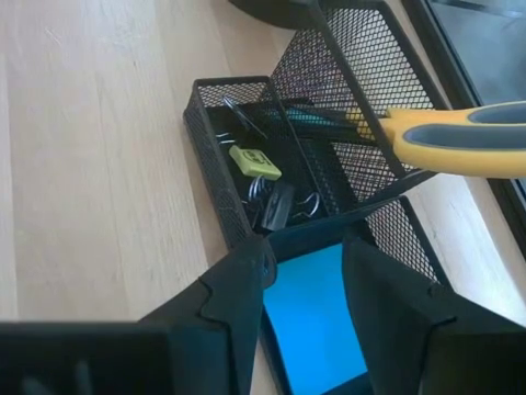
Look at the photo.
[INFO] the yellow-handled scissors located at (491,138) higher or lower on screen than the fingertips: higher
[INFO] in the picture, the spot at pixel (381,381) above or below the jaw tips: below
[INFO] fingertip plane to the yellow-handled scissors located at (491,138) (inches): 1.3
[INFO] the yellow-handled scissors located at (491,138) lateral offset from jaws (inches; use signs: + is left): -2.7
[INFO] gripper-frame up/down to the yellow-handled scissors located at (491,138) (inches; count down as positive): -1.2
